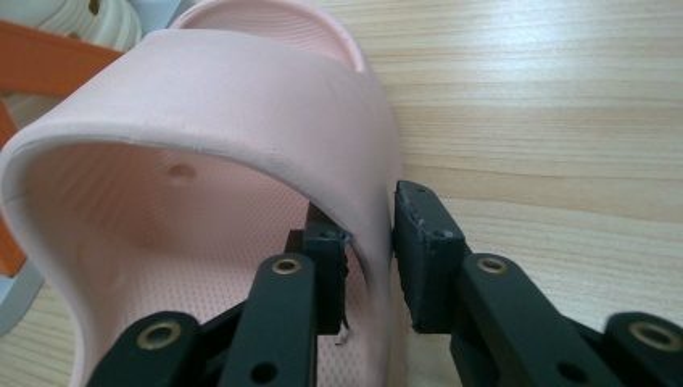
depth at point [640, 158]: 128 millimetres
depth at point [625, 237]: 118 millimetres
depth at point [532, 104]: 151 millimetres
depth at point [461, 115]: 158 millimetres
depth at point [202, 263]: 150 millimetres
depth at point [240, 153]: 72 millimetres
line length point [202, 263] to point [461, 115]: 132 millimetres
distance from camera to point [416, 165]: 153 millimetres
